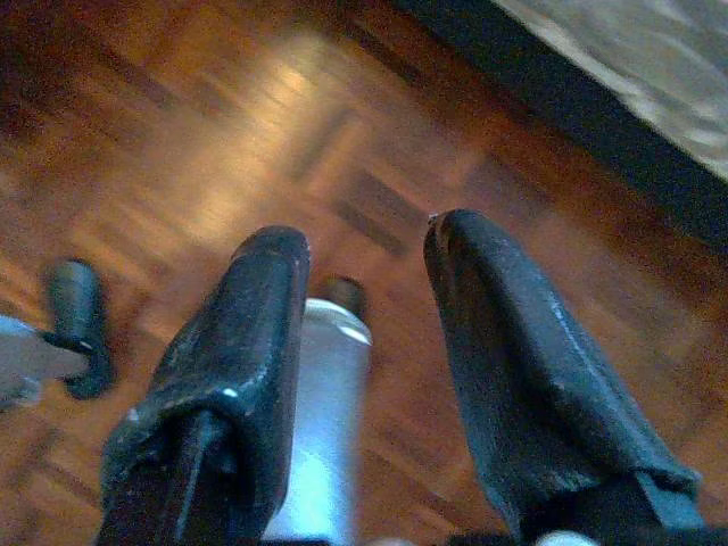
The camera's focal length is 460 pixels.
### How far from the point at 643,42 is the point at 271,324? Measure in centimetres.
About 50.2 centimetres, straight-line.

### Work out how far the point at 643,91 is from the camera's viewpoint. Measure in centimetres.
It's 48.2 centimetres away.

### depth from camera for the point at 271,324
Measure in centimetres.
6.2 centimetres or so.

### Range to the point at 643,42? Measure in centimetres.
About 42.1 centimetres.

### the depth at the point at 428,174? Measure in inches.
The camera is 25.7 inches from the point at 428,174.

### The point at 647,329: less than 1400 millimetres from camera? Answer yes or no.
Yes.

